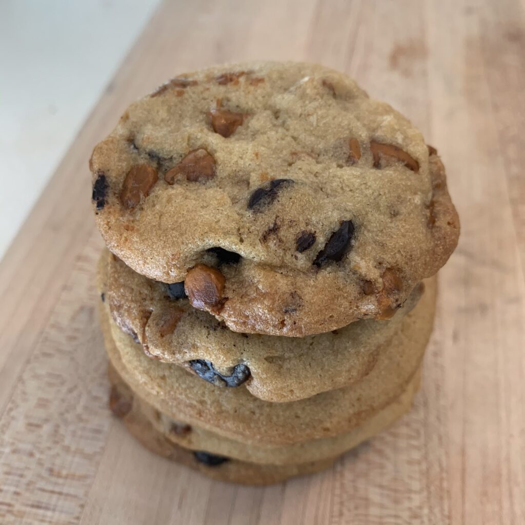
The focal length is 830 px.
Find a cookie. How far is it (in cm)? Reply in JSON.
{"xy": [274, 196], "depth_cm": 16.4}
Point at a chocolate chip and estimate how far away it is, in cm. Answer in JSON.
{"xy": [218, 377], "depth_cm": 17.4}
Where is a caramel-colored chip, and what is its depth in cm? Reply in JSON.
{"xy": [389, 293], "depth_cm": 16.2}
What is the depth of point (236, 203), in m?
0.17
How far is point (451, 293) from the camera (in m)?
0.24
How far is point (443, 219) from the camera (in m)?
0.17
